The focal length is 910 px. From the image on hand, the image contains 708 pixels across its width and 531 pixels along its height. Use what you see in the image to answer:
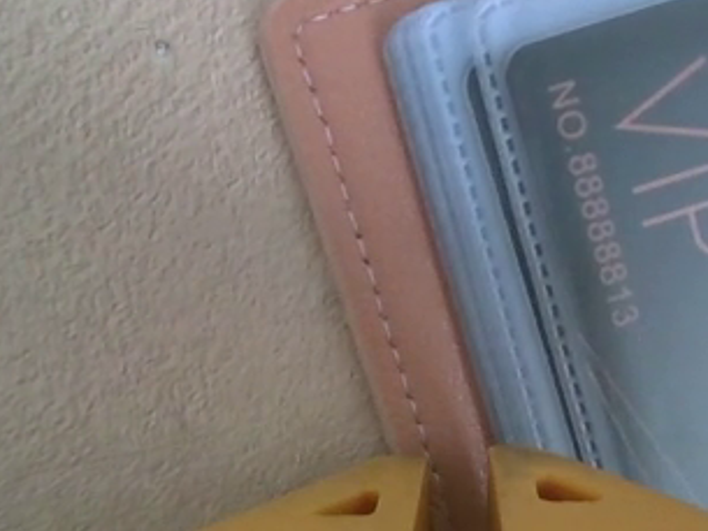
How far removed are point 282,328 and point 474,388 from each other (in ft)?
0.068

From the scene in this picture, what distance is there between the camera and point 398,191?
0.298 feet

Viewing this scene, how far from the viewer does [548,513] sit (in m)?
0.077

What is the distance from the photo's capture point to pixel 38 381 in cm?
8.5

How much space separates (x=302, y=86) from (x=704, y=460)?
5.6cm

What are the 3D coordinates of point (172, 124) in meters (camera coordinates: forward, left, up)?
(0.086, 0.017, 0.013)

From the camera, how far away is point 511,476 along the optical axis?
85mm

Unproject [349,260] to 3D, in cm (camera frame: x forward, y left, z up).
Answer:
(9.2, 0.0, 0.1)

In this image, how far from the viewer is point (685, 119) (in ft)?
0.289

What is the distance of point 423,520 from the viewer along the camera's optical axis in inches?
3.36

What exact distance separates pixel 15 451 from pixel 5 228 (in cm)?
2.0

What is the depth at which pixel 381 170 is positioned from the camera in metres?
0.090

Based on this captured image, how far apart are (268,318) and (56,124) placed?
2.7 cm

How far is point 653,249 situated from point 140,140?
51 mm

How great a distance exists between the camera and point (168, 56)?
0.085 m

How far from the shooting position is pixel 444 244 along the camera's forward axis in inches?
3.58

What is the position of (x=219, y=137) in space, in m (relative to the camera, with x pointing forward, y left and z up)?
(0.087, 0.013, 0.012)
